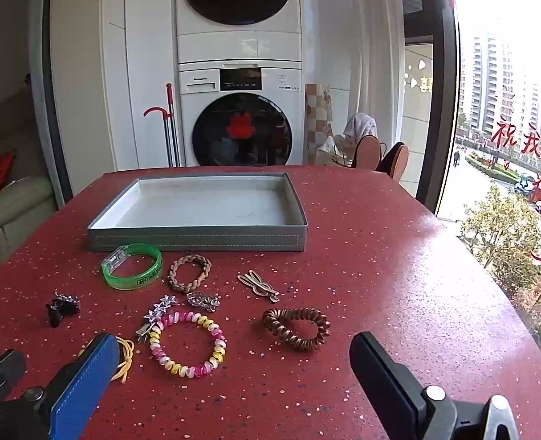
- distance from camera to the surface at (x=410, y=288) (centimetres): 28.4
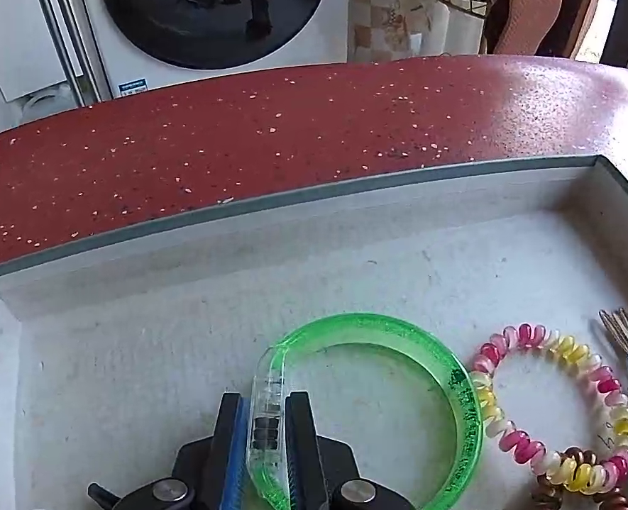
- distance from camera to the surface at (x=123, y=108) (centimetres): 26.4
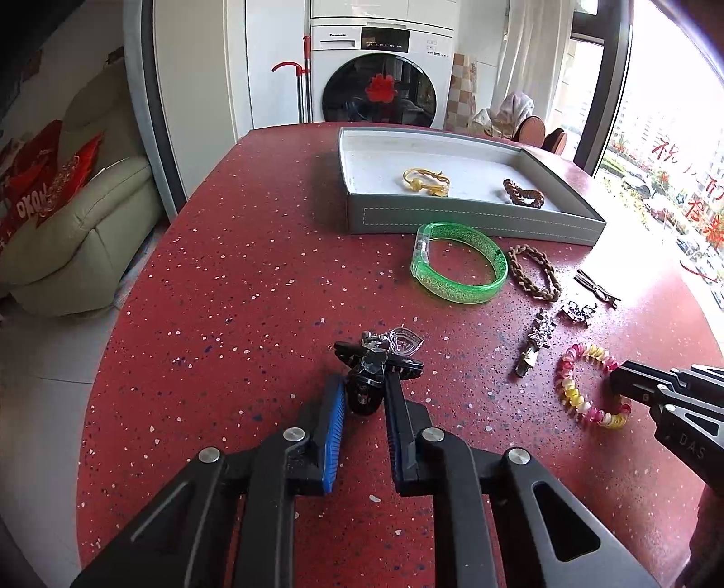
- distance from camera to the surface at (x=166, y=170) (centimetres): 75.6
